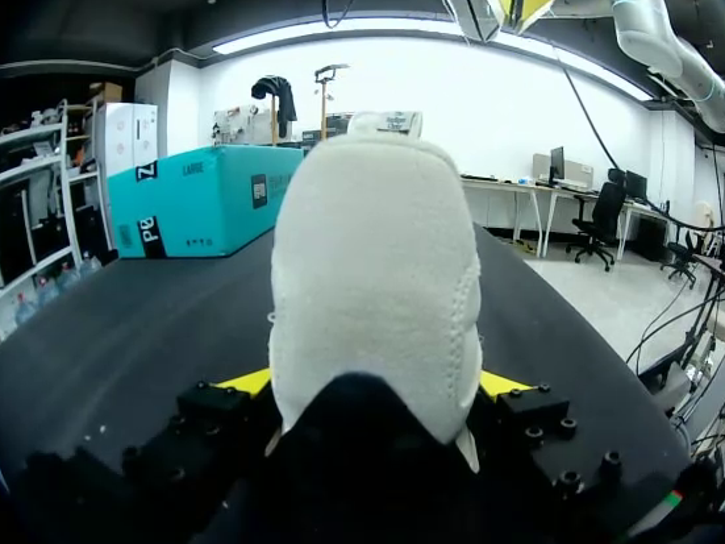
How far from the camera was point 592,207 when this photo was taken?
7.962 feet

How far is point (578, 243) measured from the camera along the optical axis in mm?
2679

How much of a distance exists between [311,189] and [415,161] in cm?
2.7

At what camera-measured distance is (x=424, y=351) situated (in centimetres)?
6.4

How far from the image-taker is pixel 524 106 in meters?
2.44

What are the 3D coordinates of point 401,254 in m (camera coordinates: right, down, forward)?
(0.009, -0.004, 0.064)

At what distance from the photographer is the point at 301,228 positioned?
0.07 metres

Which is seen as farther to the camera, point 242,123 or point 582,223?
point 242,123

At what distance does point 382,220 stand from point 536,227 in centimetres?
368.8

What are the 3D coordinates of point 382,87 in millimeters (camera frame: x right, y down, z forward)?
(207, -2069, 2615)

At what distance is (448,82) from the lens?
98.21 inches

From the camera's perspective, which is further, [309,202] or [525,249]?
[525,249]

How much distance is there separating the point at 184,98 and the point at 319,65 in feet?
5.91

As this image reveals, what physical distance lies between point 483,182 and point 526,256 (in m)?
0.89

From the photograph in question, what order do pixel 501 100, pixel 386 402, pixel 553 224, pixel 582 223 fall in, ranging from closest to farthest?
pixel 386 402 → pixel 582 223 → pixel 501 100 → pixel 553 224

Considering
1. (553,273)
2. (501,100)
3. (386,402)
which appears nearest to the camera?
(386,402)

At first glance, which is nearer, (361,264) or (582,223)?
(361,264)

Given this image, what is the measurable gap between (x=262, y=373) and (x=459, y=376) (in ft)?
0.23

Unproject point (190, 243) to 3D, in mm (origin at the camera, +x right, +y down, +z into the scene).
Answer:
(-258, -43, 355)

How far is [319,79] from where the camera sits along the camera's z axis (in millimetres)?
2062

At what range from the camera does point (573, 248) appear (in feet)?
8.80

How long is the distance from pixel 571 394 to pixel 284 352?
0.544 ft

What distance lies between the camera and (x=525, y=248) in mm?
2751
